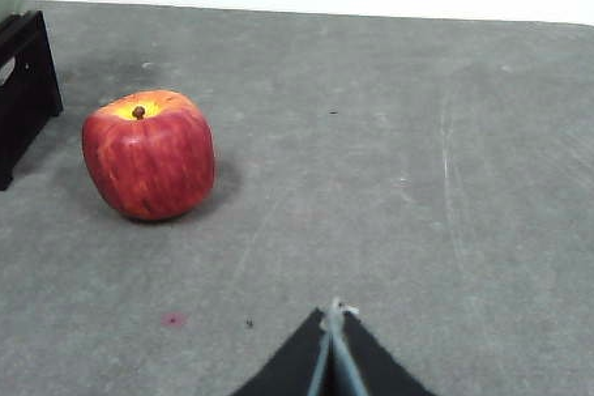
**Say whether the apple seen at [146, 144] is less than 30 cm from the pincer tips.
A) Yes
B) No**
A

